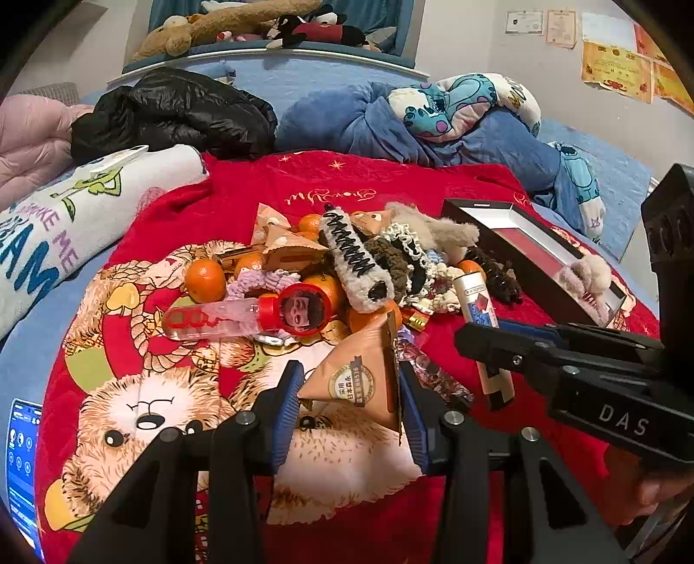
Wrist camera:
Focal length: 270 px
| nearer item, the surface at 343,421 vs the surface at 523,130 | the surface at 343,421 |
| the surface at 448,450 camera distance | 6.6 cm |
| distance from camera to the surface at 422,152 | 69.9 cm |
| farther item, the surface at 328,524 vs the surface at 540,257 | the surface at 540,257 |
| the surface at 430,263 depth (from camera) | 23.9 cm |
